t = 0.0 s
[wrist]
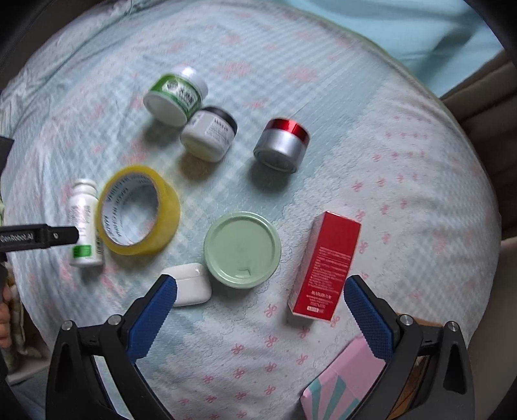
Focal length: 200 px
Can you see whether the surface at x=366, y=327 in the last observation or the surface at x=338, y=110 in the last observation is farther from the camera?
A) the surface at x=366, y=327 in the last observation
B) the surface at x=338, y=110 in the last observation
B) the surface at x=338, y=110 in the last observation
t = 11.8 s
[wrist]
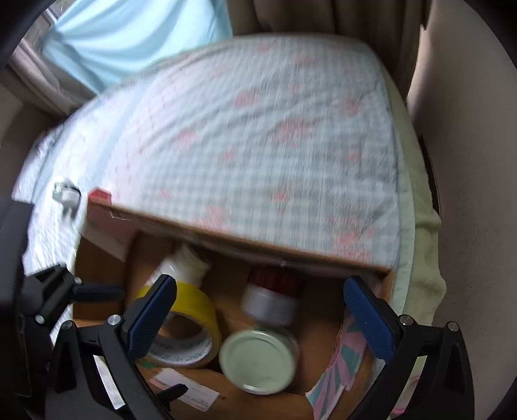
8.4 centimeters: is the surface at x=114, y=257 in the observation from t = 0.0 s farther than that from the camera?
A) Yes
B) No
A) Yes
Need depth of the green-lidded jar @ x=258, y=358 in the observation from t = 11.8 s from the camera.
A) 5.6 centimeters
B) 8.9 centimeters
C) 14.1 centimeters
C) 14.1 centimeters
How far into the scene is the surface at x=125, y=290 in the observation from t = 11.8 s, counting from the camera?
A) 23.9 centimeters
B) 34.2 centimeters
A) 23.9 centimeters
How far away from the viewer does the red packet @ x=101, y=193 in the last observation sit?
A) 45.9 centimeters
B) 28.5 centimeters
B) 28.5 centimeters
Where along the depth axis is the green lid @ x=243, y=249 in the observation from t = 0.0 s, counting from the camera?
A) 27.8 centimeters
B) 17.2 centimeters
B) 17.2 centimeters
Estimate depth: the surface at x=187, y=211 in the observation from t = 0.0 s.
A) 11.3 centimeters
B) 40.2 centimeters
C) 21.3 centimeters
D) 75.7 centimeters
C) 21.3 centimeters
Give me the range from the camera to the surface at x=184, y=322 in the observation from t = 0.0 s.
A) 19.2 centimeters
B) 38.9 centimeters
A) 19.2 centimeters
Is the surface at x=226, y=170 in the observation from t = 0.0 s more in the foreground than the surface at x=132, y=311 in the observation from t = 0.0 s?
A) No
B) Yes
A) No
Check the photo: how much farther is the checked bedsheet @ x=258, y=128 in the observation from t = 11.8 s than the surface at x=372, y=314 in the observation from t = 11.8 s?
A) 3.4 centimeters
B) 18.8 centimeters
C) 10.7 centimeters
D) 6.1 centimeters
B) 18.8 centimeters
